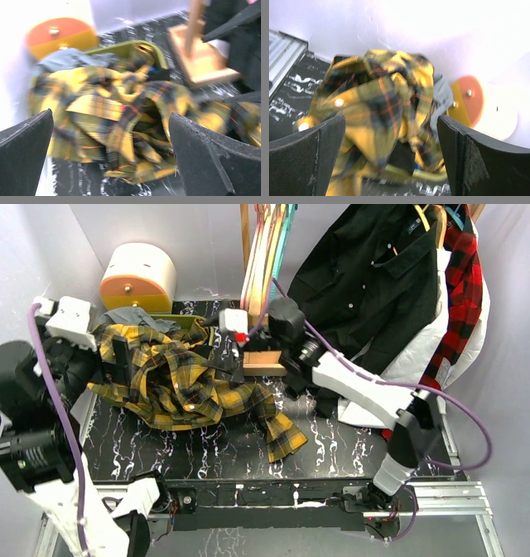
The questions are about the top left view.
How far should the hand move laterally to line up with the shirt located at column 115, row 113 in inches? Answer in JSON. Count right as positive.
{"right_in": 0.3}
Looking down the gripper's axis, how far ahead of the tips is the shirt located at column 115, row 113 in inches? Answer in JSON.
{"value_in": 4.2}
